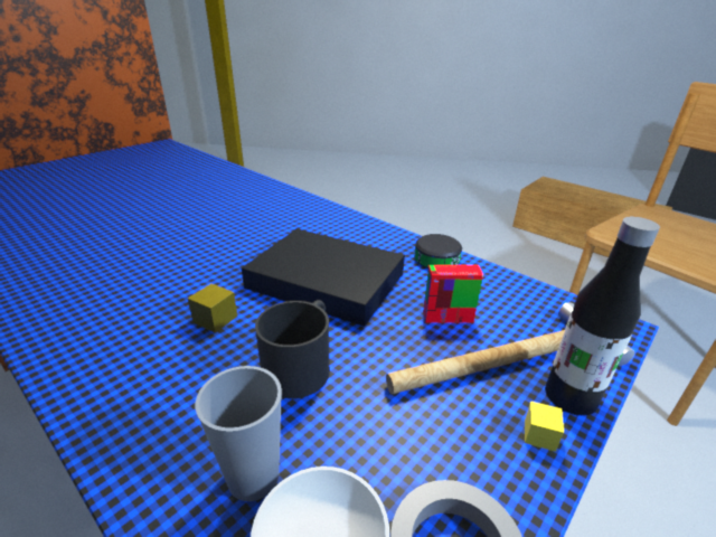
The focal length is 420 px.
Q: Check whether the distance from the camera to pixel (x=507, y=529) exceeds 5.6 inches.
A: yep
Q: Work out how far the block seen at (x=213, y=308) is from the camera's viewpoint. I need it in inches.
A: Along the camera's viewing axis, the block seen at (x=213, y=308) is 22.9 inches out.
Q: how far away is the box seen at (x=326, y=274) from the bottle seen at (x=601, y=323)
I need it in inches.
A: Straight-line distance, the bottle seen at (x=601, y=323) to the box seen at (x=326, y=274): 15.0 inches.
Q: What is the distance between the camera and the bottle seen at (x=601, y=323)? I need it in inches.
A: The range from the camera to the bottle seen at (x=601, y=323) is 16.8 inches.
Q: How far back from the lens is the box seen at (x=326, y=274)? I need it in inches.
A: The box seen at (x=326, y=274) appears at a camera distance of 26.1 inches.
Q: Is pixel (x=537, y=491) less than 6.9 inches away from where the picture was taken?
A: nope
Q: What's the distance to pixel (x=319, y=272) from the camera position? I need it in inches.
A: The range from the camera to pixel (x=319, y=272) is 26.3 inches.
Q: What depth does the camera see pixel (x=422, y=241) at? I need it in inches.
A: From the viewpoint of this photo, pixel (x=422, y=241) is 30.7 inches away.
